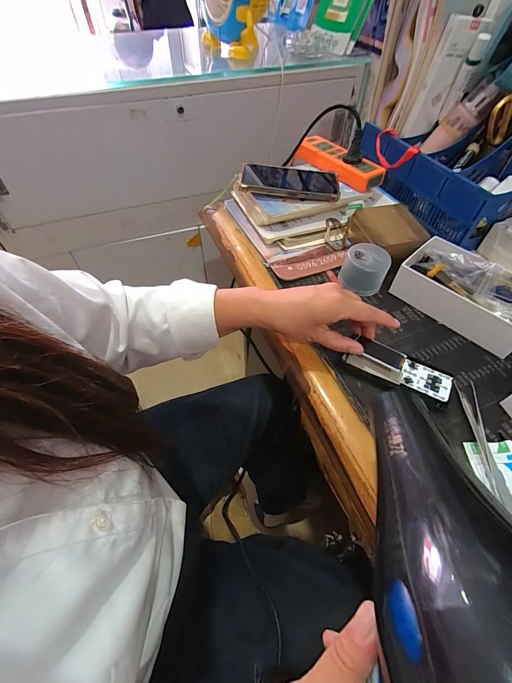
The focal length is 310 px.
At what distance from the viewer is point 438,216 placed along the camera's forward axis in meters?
0.531

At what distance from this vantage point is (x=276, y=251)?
50.5 cm

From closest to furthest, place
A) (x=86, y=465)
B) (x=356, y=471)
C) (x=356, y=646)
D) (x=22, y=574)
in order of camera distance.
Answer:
1. (x=356, y=646)
2. (x=22, y=574)
3. (x=86, y=465)
4. (x=356, y=471)

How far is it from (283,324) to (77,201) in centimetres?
79.5

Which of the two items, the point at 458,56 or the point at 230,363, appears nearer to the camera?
the point at 458,56

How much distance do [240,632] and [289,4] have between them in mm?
1659

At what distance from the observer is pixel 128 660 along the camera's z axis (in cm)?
20.6

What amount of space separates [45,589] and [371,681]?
0.616ft

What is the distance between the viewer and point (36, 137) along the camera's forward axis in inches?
28.29

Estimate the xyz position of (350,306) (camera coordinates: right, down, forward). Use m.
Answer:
(0.100, -0.037, 0.329)

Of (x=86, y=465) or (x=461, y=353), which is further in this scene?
(x=461, y=353)

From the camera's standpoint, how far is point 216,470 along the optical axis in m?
0.565

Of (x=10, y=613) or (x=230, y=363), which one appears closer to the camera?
(x=10, y=613)

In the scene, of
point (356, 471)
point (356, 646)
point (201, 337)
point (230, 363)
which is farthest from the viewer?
point (230, 363)

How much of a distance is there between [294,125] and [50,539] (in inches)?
40.72

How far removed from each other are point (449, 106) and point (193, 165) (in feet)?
2.040

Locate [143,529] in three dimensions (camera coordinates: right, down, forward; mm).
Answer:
(-95, 157, 261)

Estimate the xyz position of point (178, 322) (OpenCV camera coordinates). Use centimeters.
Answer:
(-9.1, -2.3, 36.5)

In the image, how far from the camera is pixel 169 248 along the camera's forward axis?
1033 mm

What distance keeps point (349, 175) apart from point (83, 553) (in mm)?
617

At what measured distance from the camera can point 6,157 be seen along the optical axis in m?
0.713

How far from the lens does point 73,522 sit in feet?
0.700

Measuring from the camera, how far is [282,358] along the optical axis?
0.411 m
